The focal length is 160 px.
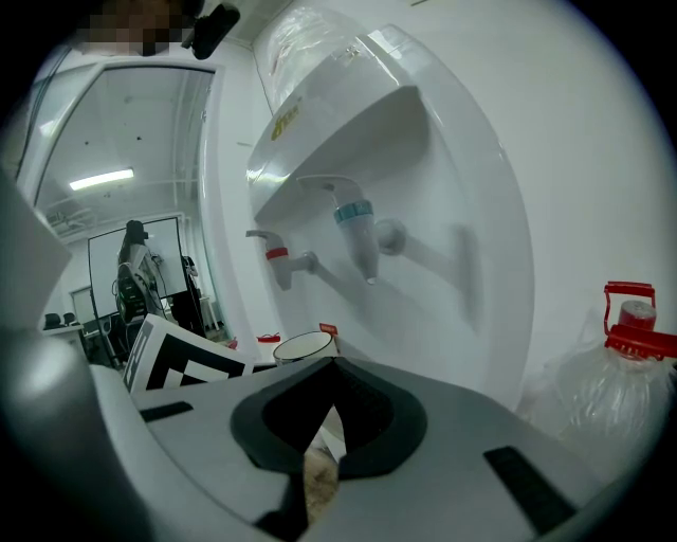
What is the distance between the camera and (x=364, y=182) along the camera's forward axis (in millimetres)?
123

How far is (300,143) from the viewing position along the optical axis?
121 mm

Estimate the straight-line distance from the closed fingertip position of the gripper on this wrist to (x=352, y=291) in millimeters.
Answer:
71

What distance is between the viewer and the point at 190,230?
3.016 meters

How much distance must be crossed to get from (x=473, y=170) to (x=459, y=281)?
0.070 m

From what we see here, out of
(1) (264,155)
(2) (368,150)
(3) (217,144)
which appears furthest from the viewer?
(3) (217,144)

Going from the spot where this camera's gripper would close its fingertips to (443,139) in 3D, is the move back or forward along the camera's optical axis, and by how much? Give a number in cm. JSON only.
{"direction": "back", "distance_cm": 3.5}

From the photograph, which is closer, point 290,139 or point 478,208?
point 478,208

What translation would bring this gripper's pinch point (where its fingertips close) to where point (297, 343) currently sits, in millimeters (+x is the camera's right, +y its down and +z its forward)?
(-45, 38, 87)

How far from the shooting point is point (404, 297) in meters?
0.129

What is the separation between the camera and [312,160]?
122 mm

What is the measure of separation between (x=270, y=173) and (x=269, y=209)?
0.148ft

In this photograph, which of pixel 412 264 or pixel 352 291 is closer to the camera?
pixel 412 264

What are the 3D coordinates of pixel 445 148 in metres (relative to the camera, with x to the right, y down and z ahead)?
(0.068, -0.078, 0.074)

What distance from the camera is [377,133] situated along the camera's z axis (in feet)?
0.310

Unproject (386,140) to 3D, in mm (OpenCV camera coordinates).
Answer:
(36, -100, 97)

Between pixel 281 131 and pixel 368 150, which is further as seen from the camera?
pixel 281 131

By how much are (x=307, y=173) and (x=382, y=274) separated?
11.8cm

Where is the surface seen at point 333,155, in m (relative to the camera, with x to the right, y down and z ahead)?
(-0.004, -0.099, 0.116)

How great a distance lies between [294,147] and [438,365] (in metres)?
0.241

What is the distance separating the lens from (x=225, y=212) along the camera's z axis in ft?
1.850

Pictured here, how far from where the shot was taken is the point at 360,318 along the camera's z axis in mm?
166

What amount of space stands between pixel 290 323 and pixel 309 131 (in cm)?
24.0

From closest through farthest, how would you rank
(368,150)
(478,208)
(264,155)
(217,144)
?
(478,208), (368,150), (264,155), (217,144)

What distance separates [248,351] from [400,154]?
74.7 centimetres

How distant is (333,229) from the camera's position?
6.44 inches

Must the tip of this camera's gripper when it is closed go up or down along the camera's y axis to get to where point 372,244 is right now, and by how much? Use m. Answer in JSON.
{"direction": "up", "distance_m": 0.071}
